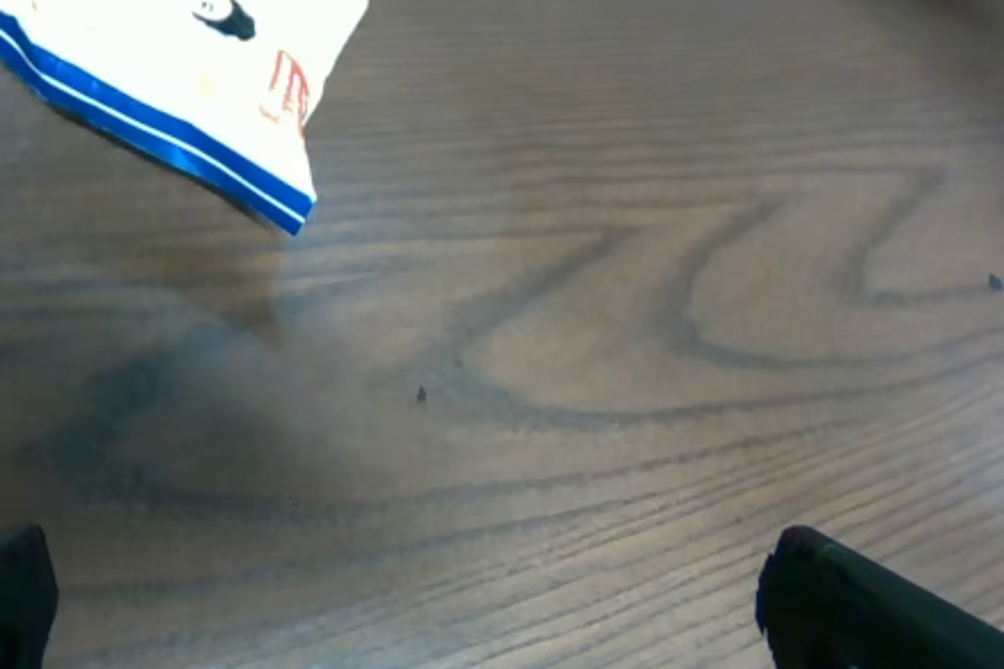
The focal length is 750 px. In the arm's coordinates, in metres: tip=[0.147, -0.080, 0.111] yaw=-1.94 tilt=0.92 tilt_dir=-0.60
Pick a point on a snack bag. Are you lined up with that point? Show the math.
Snack bag: pixel (173, 17)
Where the gripper would land if lowered straight down: (271, 611)
Gap right in the image ≈ -0.045 m
Gap up in the image ≈ 0.137 m
Image right, in the arm's axes = (cos(yaw), sin(yaw)) = (cos(-1.94), sin(-1.94)) = (-0.361, -0.933)
Image up, in the arm's axes = (-sin(yaw), cos(yaw)) = (0.933, -0.361)
Move = gap right · image right + gap up · image up = -0.045 · (-0.361, -0.933) + 0.137 · (0.933, -0.361) = (0.144, -0.007) m
New position = tip + move = (0.147, -0.080) + (0.144, -0.007) = (0.291, -0.087) m
Distance to move = √(0.144² + (-0.007)²) = 0.144 m
Lined up (within 0.02 m)? 0.144 ≥ 0.02, so no
